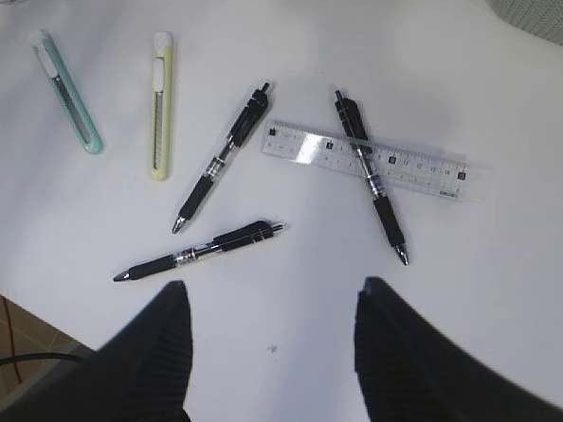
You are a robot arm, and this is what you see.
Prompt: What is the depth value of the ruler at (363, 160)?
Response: Around 364 mm

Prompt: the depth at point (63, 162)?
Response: Around 415 mm

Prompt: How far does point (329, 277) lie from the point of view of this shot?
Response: Around 368 mm

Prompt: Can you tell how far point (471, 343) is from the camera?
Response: Around 347 mm

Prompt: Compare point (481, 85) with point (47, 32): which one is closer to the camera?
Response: Point (481, 85)

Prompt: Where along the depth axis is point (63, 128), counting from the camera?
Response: Around 417 mm

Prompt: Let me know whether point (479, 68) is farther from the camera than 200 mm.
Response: Yep

